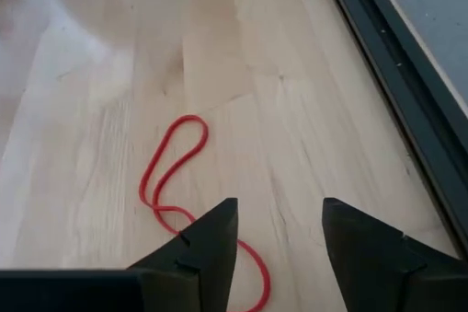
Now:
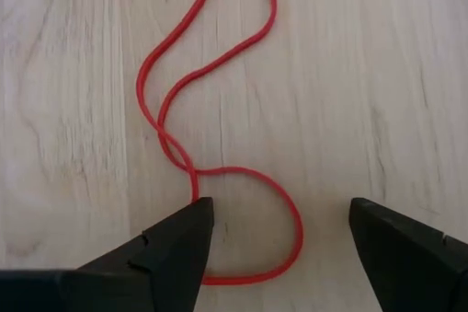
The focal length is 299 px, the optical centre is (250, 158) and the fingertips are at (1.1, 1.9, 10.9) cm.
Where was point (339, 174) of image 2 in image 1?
[252, 229]
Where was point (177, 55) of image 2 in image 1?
[154, 172]
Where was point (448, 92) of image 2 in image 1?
[325, 151]
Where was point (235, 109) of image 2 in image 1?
[184, 197]
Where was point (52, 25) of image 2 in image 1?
[94, 176]
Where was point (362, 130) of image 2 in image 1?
[266, 194]
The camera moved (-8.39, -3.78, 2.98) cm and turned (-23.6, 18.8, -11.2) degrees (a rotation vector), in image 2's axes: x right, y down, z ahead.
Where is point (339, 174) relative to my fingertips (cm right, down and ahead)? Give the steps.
Same point in image 1: (252, 229)
Lens distortion: small
With the camera's turn undone = (252, 229) rotated by (23.6, -18.8, 11.2) degrees = (148, 93)
Parallax in x = 148 - 339 = -191 px
Pixels from centre = 148 - 250 = -102 px
Depth = (focal length * move right - pixels from centre * move ahead) / parallax = (299 * (-8.39) - (-102) * 2.98) / (-191) = (-2508.61 - (-303.96)) / (-191) = -2204.65 / (-191) = 11.5 cm
Right of the camera = (x - centre x) * depth / focal length = (339 - 250) * 11.5 / 299 = 3.4 cm
Down from the camera = (y - centre y) * depth / focal length = (174 - 158) * 11.5 / 299 = 0.6 cm
From the fingertips = (right, down, depth) - fingertips = (3.4, 0.6, 11.5) - (1.1, 1.9, 10.9) = (2.3, -1.3, 0.6) cm
Is that point where the fingertips would close? maybe
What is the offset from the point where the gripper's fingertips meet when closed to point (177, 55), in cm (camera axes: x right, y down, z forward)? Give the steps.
Same point in image 1: (154, 172)
Lens distortion: small
With the camera's turn undone = (154, 172) rotated by (23.6, -18.8, 11.2) degrees = (24, -5)
Parallax in x = 24 - 177 = -153 px
Pixels from centre = 24 - 250 = -226 px
Depth = (focal length * move right - pixels from centre * move ahead) / parallax = (299 * (-8.39) - (-226) * 2.98) / (-153) = (-2508.61 - (-673.48)) / (-153) = -1835.13 / (-153) = 12.0 cm
Right of the camera = (x - centre x) * depth / focal length = (177 - 250) * 12.0 / 299 = -2.9 cm
Down from the camera = (y - centre y) * depth / focal length = (55 - 158) * 12.0 / 299 = -4.1 cm
From the fingertips = (right, down, depth) - fingertips = (-2.9, -4.1, 12.0) - (1.1, 1.9, 10.9) = (-4.0, -6.0, 1.1) cm
Is that point where the fingertips would close? no
